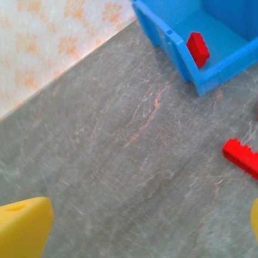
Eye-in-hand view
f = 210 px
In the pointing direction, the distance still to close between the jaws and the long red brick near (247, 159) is 6 inches.
